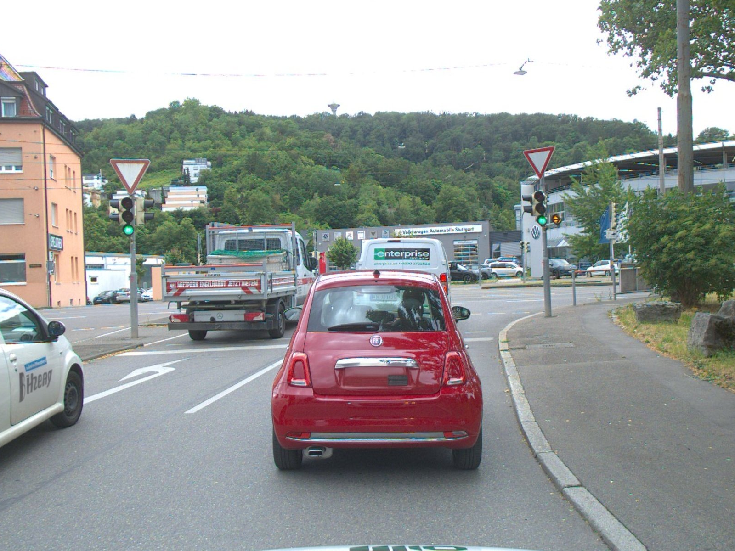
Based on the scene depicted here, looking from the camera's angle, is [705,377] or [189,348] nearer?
[705,377]

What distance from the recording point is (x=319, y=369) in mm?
5271

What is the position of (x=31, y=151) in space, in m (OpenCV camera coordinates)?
(-21.98, -7.74, 48.56)

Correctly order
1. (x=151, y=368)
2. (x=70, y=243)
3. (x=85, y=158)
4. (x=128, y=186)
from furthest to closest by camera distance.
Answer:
1. (x=85, y=158)
2. (x=70, y=243)
3. (x=128, y=186)
4. (x=151, y=368)

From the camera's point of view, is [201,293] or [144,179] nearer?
[201,293]

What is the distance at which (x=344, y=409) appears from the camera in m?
5.11

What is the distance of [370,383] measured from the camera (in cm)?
521

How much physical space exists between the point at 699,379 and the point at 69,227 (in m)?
55.1

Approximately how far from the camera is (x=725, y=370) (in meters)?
8.80

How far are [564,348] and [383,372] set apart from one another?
23.5ft

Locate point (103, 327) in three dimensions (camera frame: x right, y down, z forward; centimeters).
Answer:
(-690, 130, 1941)

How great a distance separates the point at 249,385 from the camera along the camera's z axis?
983cm

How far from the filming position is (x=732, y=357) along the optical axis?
9335mm

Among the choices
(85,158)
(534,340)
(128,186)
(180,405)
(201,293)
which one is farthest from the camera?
(85,158)

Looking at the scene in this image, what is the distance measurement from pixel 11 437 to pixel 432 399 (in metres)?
3.41

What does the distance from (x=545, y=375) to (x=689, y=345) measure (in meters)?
2.49

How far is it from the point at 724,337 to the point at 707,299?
9.61 metres

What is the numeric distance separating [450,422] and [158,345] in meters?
11.0

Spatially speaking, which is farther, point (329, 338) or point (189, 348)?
point (189, 348)

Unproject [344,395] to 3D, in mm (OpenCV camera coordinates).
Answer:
(-161, 800, 5201)

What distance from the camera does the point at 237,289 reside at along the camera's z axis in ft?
46.2

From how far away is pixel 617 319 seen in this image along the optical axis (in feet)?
51.9

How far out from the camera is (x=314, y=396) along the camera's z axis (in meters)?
5.19
